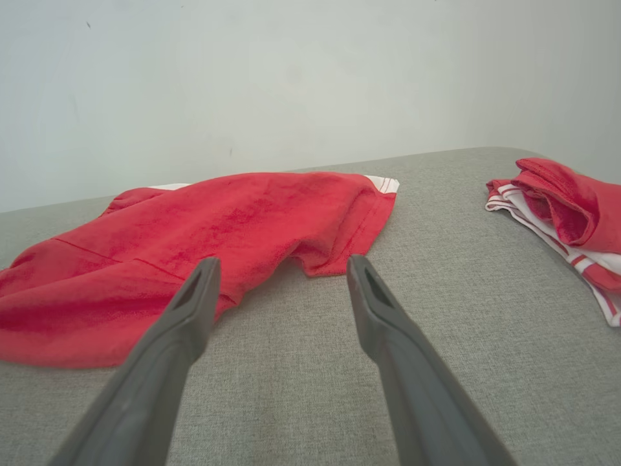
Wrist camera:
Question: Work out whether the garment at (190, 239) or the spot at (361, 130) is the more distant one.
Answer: The spot at (361, 130)

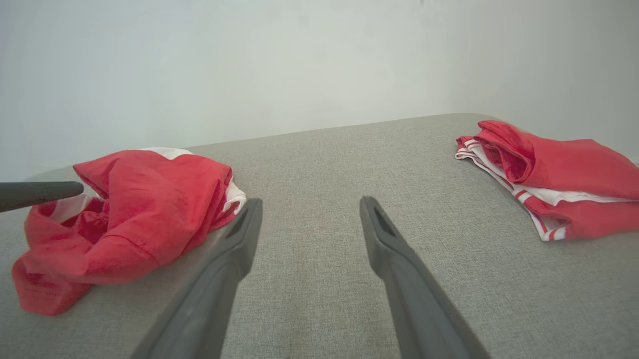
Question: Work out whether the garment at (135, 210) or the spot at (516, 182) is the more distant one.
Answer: The spot at (516, 182)

